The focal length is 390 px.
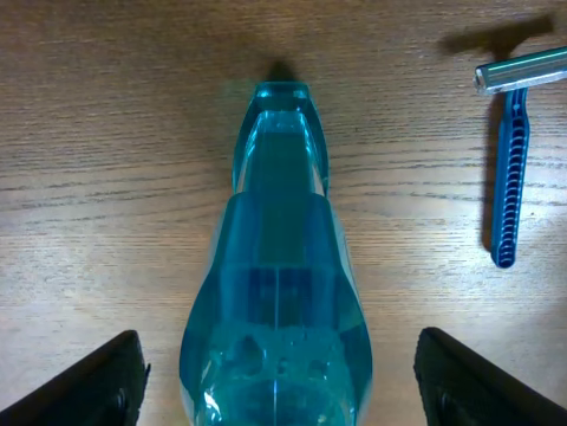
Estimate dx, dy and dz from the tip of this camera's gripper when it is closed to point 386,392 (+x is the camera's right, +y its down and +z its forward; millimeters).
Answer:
(78, 100, 190)

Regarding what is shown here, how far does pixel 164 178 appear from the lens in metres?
0.193

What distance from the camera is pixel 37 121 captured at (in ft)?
0.583

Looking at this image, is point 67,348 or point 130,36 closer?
point 130,36

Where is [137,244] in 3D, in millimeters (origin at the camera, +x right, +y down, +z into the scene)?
(-82, 18, 214)

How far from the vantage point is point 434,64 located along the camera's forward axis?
164mm

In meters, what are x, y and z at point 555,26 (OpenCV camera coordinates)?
(0.112, -0.076, 0.155)

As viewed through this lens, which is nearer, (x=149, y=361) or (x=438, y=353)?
(x=438, y=353)

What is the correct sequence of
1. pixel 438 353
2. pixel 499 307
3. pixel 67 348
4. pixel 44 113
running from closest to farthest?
pixel 438 353 → pixel 44 113 → pixel 499 307 → pixel 67 348

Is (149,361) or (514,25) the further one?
(149,361)

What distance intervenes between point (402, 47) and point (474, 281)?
0.143m

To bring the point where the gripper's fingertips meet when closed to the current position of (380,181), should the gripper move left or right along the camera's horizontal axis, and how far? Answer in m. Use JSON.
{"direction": "right", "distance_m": 0.050}

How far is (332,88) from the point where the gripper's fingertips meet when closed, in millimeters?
118

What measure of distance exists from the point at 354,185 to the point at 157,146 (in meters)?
0.099

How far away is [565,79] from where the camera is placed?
16.7cm

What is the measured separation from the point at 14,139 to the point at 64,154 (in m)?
0.023

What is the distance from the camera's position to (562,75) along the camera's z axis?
5.86 inches

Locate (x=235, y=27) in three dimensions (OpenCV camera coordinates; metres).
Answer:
(-0.020, -0.076, 0.157)

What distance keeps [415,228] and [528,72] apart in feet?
0.296

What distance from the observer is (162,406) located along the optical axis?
296 mm

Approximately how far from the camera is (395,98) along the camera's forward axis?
172 millimetres

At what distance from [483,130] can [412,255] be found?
0.076m

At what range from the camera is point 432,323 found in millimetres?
246

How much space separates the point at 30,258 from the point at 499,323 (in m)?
0.291

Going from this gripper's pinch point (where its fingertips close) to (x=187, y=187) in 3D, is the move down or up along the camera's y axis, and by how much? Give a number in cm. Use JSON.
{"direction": "up", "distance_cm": 4.7}

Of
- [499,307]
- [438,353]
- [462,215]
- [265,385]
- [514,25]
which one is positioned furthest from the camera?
[499,307]

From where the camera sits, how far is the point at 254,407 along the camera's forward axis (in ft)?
0.203
